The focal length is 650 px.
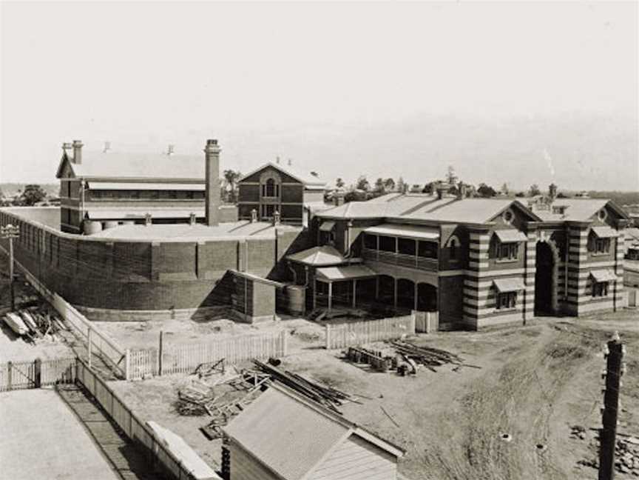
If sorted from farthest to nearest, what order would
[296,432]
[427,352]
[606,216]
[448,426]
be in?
1. [606,216]
2. [427,352]
3. [448,426]
4. [296,432]

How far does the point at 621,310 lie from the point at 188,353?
3266 centimetres

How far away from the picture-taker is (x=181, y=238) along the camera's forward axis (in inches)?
1673

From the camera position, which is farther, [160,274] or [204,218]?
[204,218]

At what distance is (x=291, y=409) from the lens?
16438mm

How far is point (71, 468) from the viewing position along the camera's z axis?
19250 millimetres

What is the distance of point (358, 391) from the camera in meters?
27.0

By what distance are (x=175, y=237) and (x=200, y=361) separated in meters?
15.7

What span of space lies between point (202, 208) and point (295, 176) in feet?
35.1

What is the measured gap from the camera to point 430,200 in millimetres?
46594

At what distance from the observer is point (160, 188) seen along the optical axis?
2511 inches

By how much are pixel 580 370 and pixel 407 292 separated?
50.5ft

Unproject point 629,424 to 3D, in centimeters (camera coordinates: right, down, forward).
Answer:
(1149, 681, 2397)

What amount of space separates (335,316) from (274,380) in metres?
14.1

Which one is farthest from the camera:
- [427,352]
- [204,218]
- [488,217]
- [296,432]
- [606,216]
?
[204,218]

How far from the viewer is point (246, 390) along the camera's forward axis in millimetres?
26547

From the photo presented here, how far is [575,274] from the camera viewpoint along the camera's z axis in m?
43.9

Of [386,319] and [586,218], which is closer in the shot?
[386,319]

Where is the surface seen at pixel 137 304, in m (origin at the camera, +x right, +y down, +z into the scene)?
(-11.44, 4.03, 40.78)

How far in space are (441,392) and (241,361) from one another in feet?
30.5

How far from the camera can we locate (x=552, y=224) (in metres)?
43.6

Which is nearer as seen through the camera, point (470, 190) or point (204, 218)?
point (470, 190)

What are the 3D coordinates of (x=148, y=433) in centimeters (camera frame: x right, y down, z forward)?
(-517, 584, 1953)
